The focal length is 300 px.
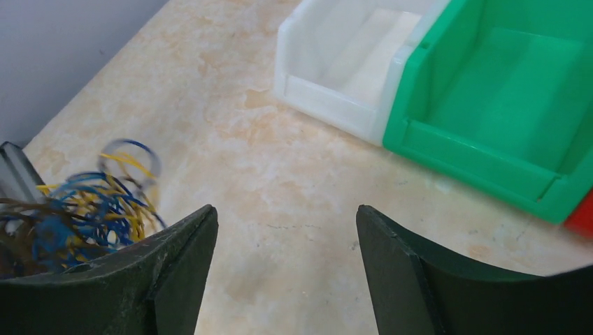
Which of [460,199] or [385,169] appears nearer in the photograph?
[460,199]

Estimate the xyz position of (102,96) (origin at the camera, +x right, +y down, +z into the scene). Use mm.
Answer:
(-299, -112, 460)

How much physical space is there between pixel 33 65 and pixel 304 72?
464 millimetres

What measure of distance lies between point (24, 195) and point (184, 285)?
453mm

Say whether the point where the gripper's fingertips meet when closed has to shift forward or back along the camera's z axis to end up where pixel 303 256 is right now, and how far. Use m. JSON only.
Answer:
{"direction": "forward", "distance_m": 0.098}

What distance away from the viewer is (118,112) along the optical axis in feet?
1.398

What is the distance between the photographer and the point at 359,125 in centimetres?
24.4

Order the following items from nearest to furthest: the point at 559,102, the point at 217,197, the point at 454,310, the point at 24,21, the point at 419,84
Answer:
the point at 454,310
the point at 419,84
the point at 559,102
the point at 217,197
the point at 24,21

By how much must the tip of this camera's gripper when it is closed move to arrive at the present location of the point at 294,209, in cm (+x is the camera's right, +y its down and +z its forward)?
(0.2, 1.5, 12.0)

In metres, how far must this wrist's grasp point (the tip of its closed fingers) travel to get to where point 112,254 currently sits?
0.080

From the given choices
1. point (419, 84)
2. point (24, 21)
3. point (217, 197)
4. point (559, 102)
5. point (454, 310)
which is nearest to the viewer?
point (454, 310)

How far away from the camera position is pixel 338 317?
0.218 metres

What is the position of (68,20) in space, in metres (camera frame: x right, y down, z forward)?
(-0.367, -0.240, 0.480)

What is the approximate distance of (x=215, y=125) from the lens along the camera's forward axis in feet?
1.146

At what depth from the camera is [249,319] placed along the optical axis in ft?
0.780

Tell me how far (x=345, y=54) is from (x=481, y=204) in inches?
7.99

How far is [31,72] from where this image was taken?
475 mm

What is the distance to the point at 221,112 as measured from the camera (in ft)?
1.168

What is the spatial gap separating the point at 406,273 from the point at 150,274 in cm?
7.1

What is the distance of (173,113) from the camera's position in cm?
38.5

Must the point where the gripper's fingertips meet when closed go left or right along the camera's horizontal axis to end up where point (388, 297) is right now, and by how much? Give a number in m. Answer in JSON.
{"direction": "right", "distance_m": 0.035}

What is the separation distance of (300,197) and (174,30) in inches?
14.92

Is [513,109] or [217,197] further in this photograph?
[217,197]

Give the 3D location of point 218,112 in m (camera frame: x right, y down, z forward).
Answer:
(-0.093, -0.068, 0.358)

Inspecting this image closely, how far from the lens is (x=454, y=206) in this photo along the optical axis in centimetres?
22.6

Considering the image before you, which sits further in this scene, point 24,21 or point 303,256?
point 24,21

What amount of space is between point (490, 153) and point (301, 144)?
0.528 feet
